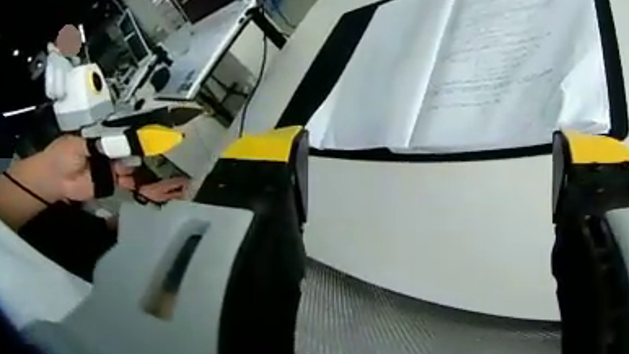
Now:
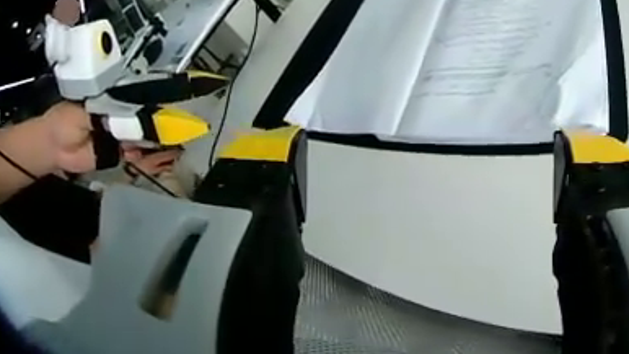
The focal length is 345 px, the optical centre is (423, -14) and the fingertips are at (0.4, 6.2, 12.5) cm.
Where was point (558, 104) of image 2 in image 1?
[561, 107]
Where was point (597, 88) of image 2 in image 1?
[597, 90]
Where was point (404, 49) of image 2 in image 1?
[412, 67]
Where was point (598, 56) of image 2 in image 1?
[596, 60]
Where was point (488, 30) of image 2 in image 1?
[491, 43]
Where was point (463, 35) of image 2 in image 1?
[467, 49]
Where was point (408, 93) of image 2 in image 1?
[418, 108]
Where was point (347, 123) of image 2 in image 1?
[360, 139]
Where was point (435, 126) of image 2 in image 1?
[446, 136]
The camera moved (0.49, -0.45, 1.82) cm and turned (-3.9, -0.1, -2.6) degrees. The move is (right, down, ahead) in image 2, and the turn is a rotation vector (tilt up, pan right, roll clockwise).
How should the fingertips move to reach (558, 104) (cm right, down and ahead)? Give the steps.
In image 1: (561, 107)
Lens distortion: too large to triangulate
Depth ≈ 23.3 cm
Right of the camera ≈ 10.1 cm
Down from the camera ≈ 8.8 cm
Offset = (right, down, depth) - fingertips = (10.1, 8.8, 23.3) - (0.4, 6.2, 12.5) = (9.7, 2.6, 10.8) cm
Would the fingertips close on that exact spot? no
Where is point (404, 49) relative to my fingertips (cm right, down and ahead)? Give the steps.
In image 1: (412, 67)
Lens distortion: small
Without the rotation = (412, 67) rotated by (3.9, 0.1, 2.6) degrees = (410, 42)
Disparity in y = 42 - 49 = -7 px, too small to triangulate
Depth ≈ 39.3 cm
Right of the camera ≈ -2.1 cm
Down from the camera ≈ 7.4 cm
Offset = (right, down, depth) - fingertips = (-2.1, 7.4, 39.3) - (0.4, 6.2, 12.5) = (-2.5, 1.2, 26.8) cm
Would the fingertips close on that exact spot? no
